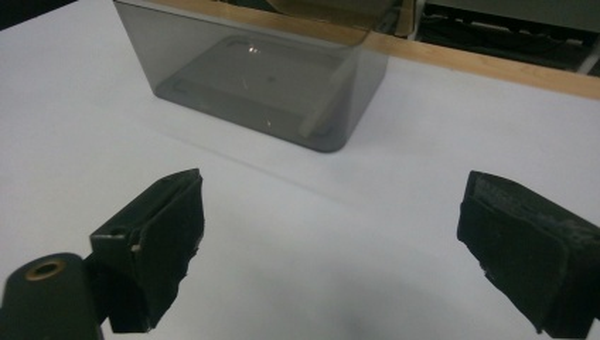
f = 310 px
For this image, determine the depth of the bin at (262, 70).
Looks like 0.237 meters.
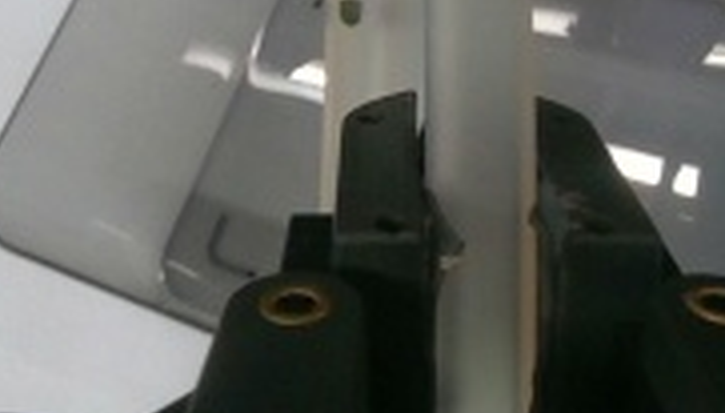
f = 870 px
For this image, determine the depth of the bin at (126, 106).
Looks like 0.283 meters.
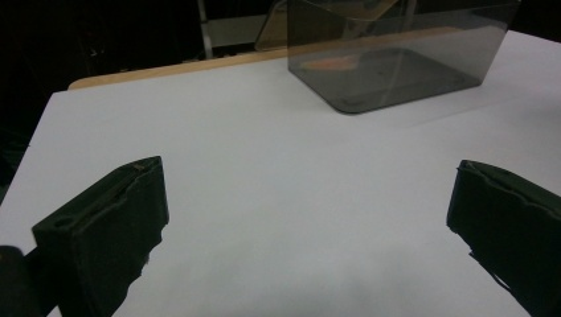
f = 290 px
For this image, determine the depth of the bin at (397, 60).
Looks like 0.291 meters.
